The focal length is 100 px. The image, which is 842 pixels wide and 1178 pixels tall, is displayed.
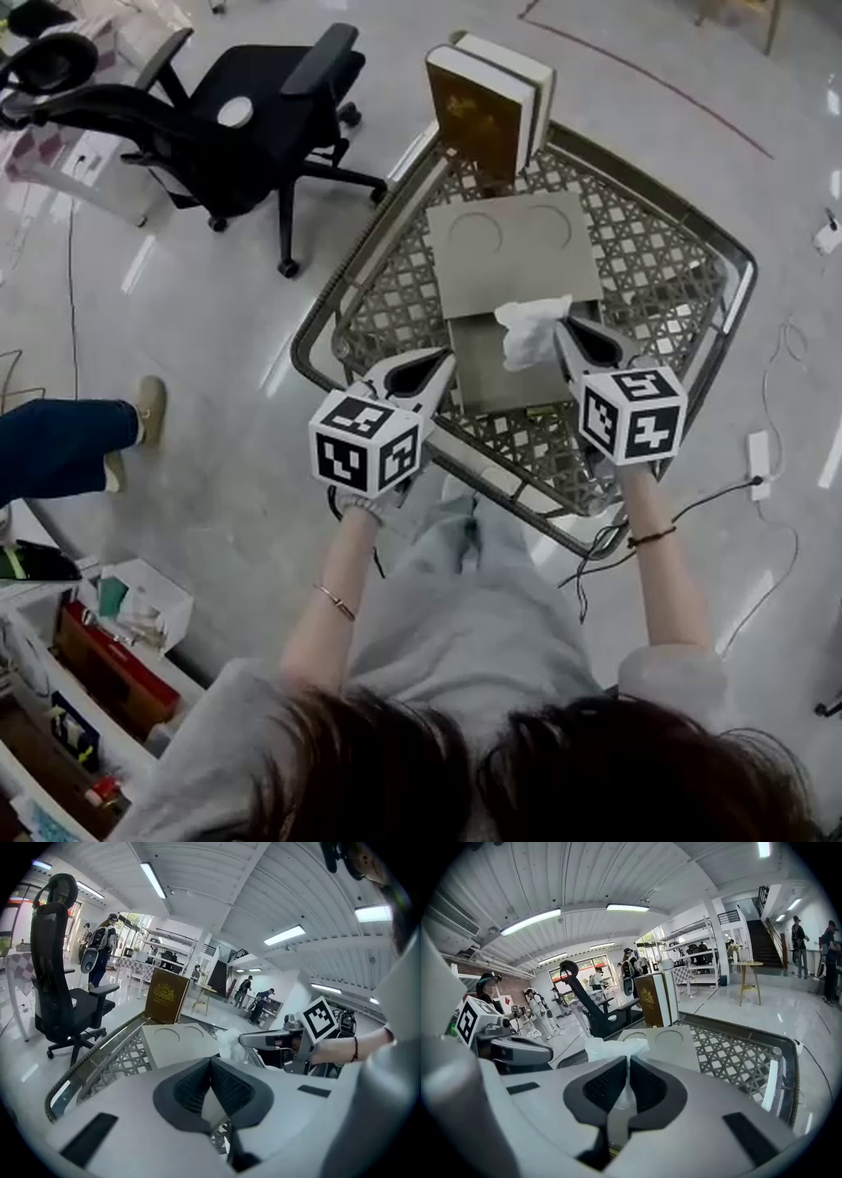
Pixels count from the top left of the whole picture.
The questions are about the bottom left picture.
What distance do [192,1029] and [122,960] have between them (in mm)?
2386

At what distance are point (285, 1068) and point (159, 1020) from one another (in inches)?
18.16

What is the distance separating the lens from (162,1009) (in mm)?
404

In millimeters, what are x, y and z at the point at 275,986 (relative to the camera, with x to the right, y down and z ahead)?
(2796, -974, 3736)

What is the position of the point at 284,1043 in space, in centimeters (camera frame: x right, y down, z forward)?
(13.7, 6.3, 15.1)

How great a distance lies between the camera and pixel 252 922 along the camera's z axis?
80.23 inches

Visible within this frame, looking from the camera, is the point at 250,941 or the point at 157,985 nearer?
the point at 157,985

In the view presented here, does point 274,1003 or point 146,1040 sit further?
point 274,1003

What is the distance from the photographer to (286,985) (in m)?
3.256

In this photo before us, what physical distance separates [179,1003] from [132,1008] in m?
1.669

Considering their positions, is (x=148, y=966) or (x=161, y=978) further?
(x=148, y=966)

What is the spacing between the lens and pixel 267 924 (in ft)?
5.917

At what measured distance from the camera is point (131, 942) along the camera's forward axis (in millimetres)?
4435

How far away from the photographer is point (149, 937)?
9.091ft

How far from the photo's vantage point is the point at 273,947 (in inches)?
105.59

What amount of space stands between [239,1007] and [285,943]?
2.900 metres

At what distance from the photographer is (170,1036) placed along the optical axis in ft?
0.965
